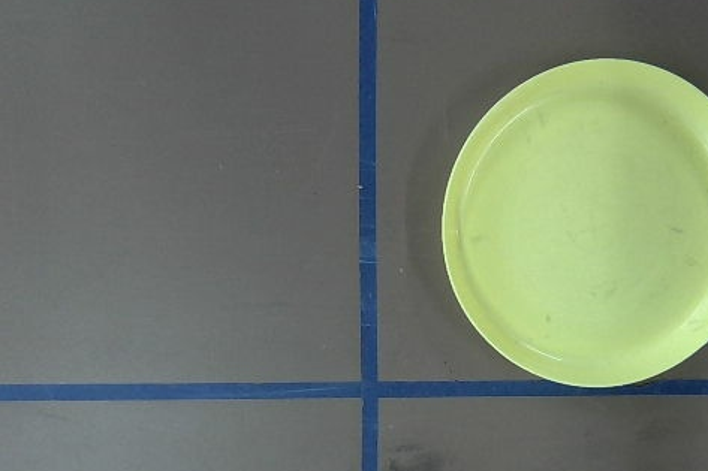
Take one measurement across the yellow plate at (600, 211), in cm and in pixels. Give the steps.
Physical size ≈ 18.6 cm
Opposite edges: (601, 60), (601, 386)
Size in pixels = 386 - 60 = 326 px
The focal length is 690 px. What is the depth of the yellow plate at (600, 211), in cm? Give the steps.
Distance from the camera = focal length * physical size / size in pixels = 690 * 18.6 / 326 = 39.4 cm
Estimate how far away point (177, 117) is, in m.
0.390
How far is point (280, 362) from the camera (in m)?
0.414
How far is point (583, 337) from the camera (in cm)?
41.9
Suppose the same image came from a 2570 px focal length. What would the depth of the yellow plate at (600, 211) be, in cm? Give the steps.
Distance from the camera = focal length * physical size / size in pixels = 2570 * 18.6 / 326 = 146.6 cm
